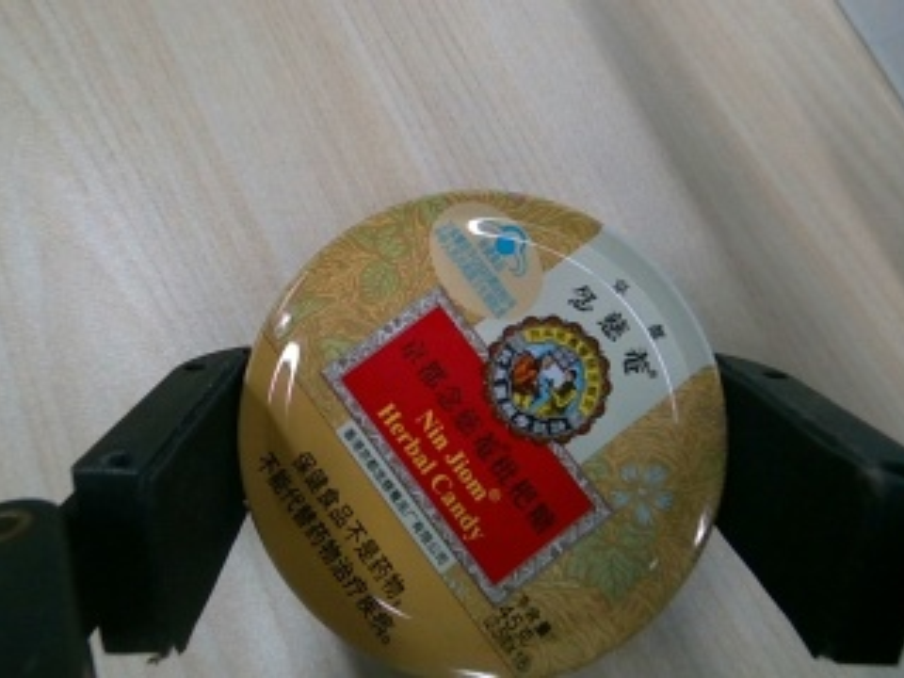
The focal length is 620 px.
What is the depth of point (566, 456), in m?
0.072
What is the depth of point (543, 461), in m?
0.072
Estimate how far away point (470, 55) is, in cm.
11.8
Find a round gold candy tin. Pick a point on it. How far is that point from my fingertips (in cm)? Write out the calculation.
Where the fingertips would meet: at (460, 374), depth: about 11.2 cm
Round gold candy tin: at (484, 402), depth: about 7.3 cm
Forward = object depth - fingertip depth = 7.3 - 11.2 = -3.9 cm
Right of the fingertips: about 0.0 cm
Down from the fingertips: about 0.1 cm
Total distance = sqrt(forward^2 + right^2 + down^2) = sqrt((-3.9)^2 + 0.0^2 + 0.1^2) = 3.9 cm
